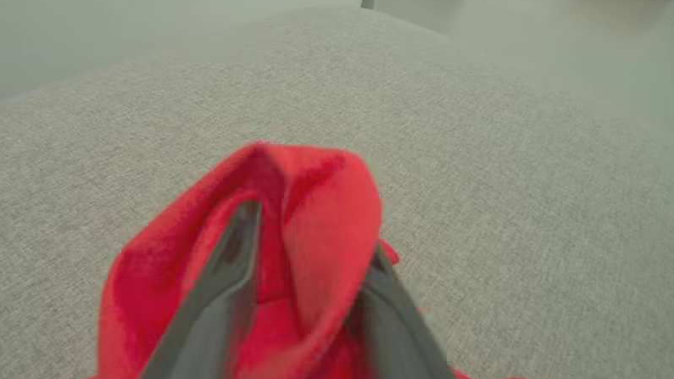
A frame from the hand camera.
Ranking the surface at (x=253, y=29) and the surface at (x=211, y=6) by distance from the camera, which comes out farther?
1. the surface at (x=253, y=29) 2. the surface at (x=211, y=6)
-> 2. the surface at (x=211, y=6)
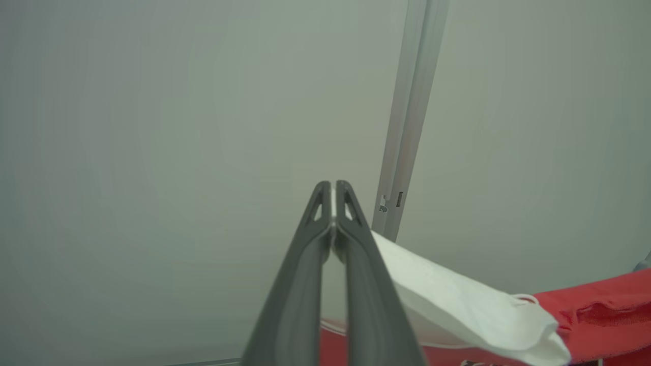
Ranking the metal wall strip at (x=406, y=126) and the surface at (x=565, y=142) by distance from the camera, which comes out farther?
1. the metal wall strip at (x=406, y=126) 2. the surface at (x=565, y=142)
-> 2. the surface at (x=565, y=142)
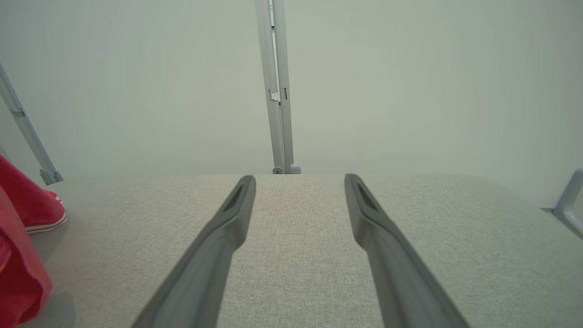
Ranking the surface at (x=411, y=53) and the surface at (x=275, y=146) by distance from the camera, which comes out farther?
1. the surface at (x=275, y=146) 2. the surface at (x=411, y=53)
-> 1. the surface at (x=275, y=146)
